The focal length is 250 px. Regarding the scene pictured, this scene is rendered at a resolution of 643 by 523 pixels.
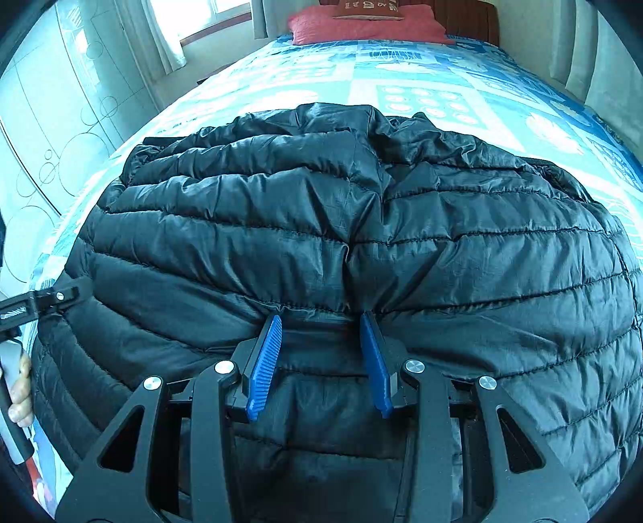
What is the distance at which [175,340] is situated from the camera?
0.111m

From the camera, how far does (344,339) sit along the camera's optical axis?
116 mm

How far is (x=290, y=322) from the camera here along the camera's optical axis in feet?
0.382

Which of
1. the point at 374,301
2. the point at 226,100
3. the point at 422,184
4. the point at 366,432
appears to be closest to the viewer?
the point at 366,432

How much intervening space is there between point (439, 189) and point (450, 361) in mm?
100

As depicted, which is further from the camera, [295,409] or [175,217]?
[175,217]

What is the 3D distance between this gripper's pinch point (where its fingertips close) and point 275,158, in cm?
9.9

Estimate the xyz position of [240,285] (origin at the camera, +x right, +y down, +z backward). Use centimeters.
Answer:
(-4.0, 1.3, -11.7)

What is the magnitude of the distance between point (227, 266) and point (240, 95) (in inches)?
19.72

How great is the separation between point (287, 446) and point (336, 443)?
0.022 m

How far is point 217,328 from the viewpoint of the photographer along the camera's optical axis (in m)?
0.112

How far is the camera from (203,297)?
0.116m

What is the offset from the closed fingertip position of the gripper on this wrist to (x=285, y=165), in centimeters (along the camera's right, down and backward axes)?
(-2.2, -8.9, -0.3)

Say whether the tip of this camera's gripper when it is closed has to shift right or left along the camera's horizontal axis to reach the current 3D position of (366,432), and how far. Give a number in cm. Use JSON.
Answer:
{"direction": "right", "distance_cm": 1.9}

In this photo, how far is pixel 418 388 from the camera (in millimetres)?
64

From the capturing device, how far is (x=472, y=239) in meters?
0.115

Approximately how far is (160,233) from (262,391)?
0.107 meters

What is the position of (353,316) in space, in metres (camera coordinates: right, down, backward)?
(0.015, 0.028, -0.117)

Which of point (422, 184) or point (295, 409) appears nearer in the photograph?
point (295, 409)

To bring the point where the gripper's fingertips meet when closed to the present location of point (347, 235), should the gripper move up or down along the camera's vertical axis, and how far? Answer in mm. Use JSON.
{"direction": "up", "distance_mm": 48}

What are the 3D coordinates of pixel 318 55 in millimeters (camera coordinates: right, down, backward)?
(-15, -684, -625)

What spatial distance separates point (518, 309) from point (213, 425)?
0.482ft

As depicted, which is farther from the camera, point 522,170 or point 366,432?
point 522,170

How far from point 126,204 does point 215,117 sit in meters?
0.312

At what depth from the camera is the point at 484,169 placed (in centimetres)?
14.4

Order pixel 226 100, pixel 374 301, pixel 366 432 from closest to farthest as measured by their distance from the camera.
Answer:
pixel 366 432 < pixel 374 301 < pixel 226 100

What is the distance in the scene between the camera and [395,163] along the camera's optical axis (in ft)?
0.496
